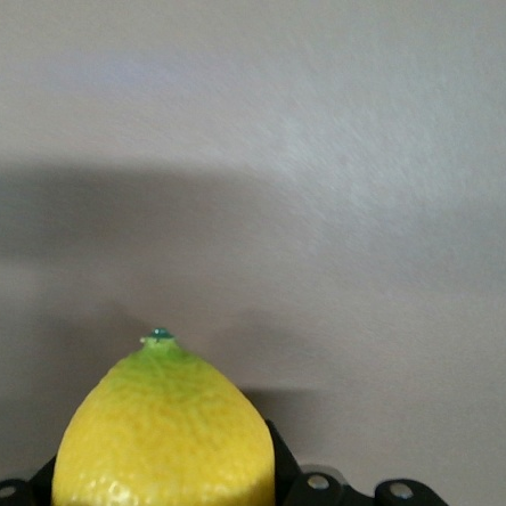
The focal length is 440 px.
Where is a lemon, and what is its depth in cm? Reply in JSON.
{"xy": [164, 464], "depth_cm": 9.9}
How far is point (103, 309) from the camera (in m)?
0.162
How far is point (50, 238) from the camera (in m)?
0.156
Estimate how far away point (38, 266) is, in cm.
15.8
